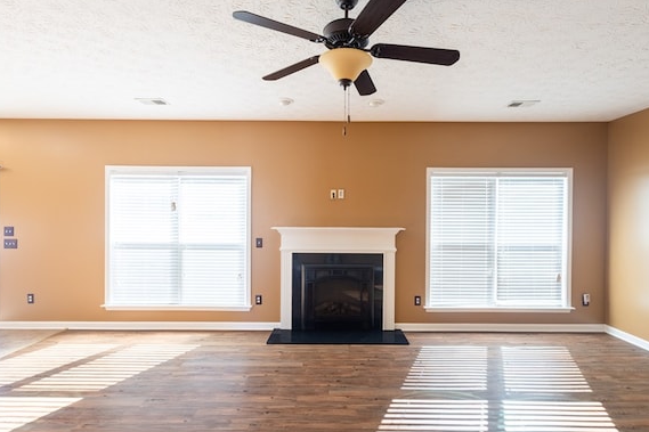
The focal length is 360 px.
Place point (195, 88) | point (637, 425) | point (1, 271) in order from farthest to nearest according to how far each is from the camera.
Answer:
point (1, 271) → point (195, 88) → point (637, 425)

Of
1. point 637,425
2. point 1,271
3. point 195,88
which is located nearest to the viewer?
point 637,425

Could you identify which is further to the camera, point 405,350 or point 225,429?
point 405,350

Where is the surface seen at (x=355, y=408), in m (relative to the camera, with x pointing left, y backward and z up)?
(-0.22, -2.53, -1.38)

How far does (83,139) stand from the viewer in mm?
4408

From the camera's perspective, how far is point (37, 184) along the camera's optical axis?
4.40 metres

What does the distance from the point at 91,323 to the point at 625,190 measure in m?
6.48

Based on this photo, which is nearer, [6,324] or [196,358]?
[196,358]

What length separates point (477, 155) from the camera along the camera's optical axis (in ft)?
14.1

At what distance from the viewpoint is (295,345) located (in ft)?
12.5

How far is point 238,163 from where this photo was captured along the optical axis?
4396mm

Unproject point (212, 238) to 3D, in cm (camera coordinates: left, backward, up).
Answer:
(136, -439, -28)

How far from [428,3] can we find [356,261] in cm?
289

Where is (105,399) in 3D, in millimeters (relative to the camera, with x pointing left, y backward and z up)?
(1634, -2686, -1374)

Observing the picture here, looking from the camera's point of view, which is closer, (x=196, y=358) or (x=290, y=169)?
(x=196, y=358)

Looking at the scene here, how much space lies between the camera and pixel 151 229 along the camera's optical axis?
4.40 meters

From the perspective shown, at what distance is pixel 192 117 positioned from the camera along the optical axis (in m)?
4.29

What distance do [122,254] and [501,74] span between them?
4499 mm

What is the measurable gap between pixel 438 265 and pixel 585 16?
286cm

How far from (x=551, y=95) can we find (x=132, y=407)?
442cm

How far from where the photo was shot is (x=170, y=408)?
2.55 m

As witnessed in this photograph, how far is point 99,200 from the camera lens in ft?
14.4

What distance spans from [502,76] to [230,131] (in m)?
3.01
